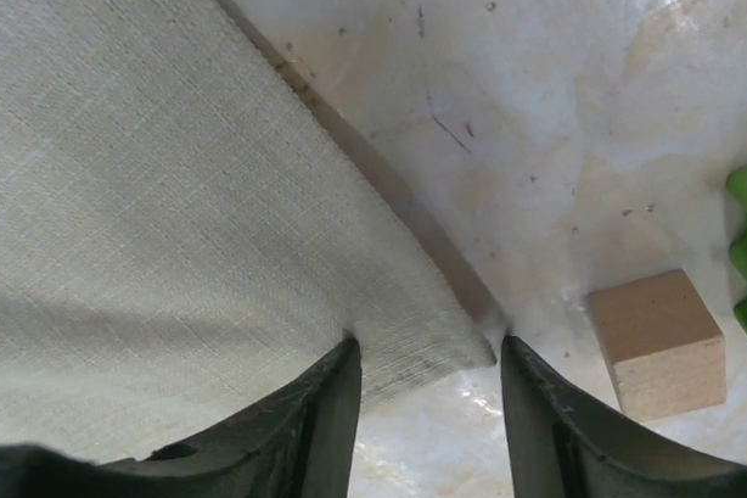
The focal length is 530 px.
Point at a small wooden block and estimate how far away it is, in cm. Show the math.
Position in the image: (661, 335)
Edge pixels: (645, 278), (680, 413)
Size in pixels = sqrt((680 - 645)^2 + (413 - 278)^2) = 139 px
Real size: about 3.4 cm
Distance from the camera = focal length * real size / size in pixels = 530 * 3.4 / 139 = 13.0 cm
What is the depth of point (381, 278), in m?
0.13
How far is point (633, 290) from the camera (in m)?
0.14
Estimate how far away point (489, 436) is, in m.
0.17
